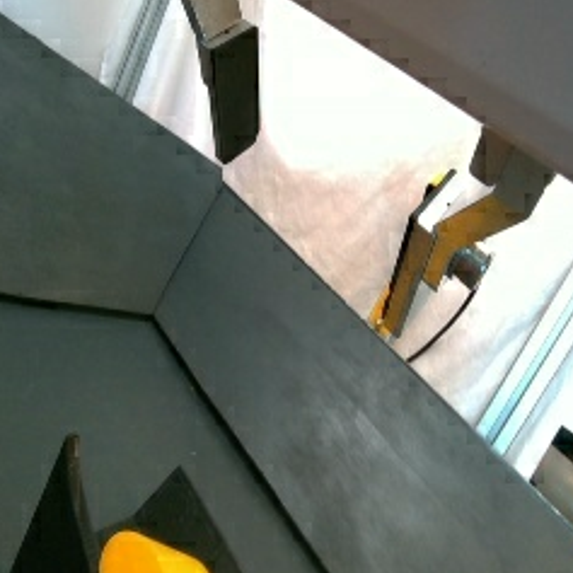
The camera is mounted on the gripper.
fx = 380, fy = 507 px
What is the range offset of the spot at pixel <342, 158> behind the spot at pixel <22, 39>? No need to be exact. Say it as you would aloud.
two hundred thirty-five millimetres
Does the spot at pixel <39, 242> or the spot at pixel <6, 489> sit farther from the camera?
the spot at pixel <39, 242>
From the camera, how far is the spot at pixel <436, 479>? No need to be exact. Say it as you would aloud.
three hundred eighty-seven millimetres
